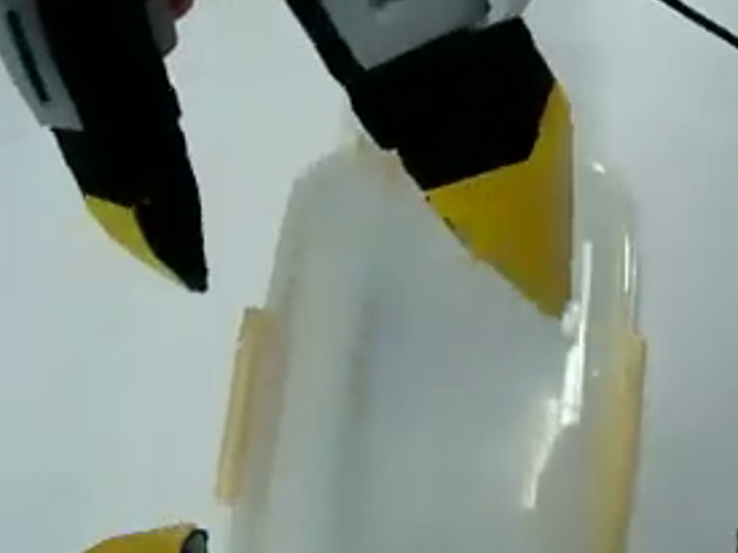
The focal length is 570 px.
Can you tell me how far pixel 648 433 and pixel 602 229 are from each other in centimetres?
8.4

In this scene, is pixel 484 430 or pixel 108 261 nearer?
pixel 484 430

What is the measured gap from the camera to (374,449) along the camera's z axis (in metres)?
0.225

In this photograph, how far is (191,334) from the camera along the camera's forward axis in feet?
0.924

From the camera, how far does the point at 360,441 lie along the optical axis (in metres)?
0.228

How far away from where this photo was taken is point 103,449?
287mm

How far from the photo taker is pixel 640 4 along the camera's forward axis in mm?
242

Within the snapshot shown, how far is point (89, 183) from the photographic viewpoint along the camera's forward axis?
5.48 inches

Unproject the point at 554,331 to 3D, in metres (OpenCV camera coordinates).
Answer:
(0.071, 0.021, 0.210)

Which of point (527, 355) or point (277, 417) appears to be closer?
point (527, 355)

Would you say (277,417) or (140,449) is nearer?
(277,417)

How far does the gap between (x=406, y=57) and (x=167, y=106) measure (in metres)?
0.090

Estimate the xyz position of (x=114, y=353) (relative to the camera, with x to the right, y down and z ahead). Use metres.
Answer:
(-0.148, 0.043, 0.302)

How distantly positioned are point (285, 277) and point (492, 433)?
120mm

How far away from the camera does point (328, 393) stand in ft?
0.790

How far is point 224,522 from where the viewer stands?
0.796 feet

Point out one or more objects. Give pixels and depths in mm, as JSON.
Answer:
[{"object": "white desk", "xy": [731, 234], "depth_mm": 192}, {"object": "container", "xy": [430, 489], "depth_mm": 211}]
